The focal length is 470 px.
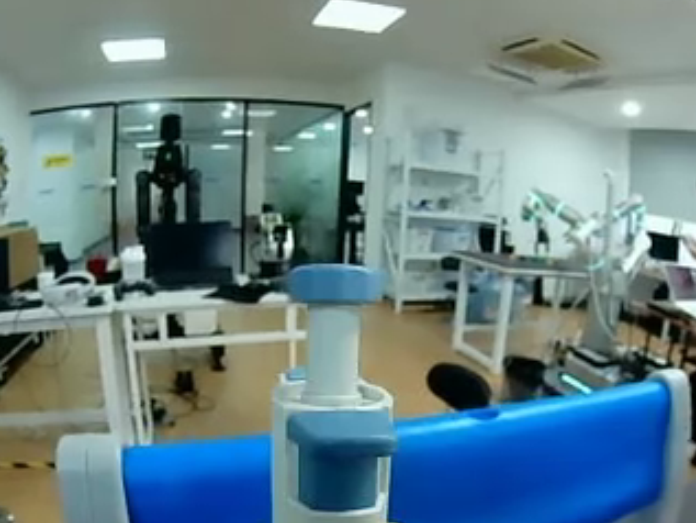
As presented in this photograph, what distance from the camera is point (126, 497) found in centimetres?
11.4

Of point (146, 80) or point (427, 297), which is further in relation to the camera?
point (146, 80)

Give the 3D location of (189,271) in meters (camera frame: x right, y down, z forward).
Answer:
(-0.668, 0.028, 1.910)

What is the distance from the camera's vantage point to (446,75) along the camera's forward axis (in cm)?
476.2

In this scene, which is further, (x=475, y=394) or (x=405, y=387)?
(x=405, y=387)

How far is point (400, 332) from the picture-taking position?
12.538 ft

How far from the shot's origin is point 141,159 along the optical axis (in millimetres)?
5191

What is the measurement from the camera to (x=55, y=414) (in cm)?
168.7

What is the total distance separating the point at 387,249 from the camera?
4.747 m

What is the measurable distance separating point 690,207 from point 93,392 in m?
6.301

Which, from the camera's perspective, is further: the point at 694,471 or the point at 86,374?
the point at 86,374

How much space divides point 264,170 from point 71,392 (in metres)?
3.853

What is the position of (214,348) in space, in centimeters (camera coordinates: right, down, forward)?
(-89.7, 56.6, 299.6)

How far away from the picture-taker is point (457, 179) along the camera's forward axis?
4.857m

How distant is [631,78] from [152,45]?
14.355 ft

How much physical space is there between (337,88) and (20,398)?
5.027m

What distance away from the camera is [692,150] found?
14.753 feet
